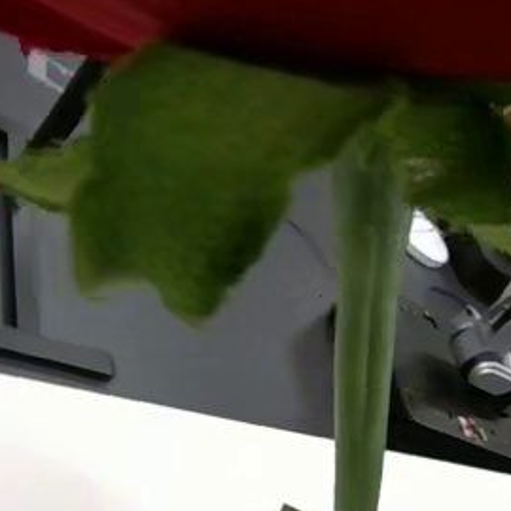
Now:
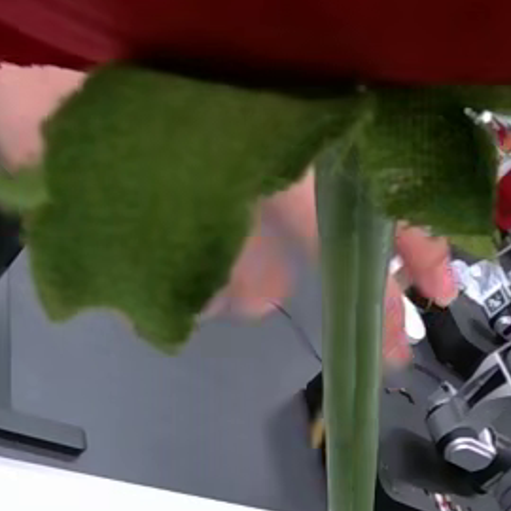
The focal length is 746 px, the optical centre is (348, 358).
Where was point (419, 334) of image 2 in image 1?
[442, 257]
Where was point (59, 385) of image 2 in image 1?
[85, 310]
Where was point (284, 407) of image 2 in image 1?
[307, 331]
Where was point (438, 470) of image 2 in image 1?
[461, 393]
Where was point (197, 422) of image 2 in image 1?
[222, 347]
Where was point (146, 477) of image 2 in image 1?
[174, 401]
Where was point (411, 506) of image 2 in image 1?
[435, 429]
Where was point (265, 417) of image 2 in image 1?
[289, 341]
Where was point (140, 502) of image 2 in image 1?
[179, 425]
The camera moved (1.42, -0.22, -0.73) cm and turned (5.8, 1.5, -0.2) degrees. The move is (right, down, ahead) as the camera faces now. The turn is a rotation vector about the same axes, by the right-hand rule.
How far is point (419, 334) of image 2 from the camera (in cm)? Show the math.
Same point in image 1: (442, 257)
Lens distortion: small
With the camera's turn undone = (442, 257) rotated by (-5.8, -1.5, 0.2) degrees = (422, 334)
Disparity in x = 422 - 419 = 3 px, too small to triangulate
Estimated depth ≈ 381.8 cm
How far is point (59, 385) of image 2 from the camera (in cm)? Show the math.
Same point in image 1: (85, 310)
Lens distortion: small
With the camera's turn undone = (85, 310) rotated by (-5.8, -1.5, 0.2) degrees = (63, 385)
Disparity in x = 63 - 59 = 4 px, too small to triangulate
Estimated depth ≈ 174.9 cm
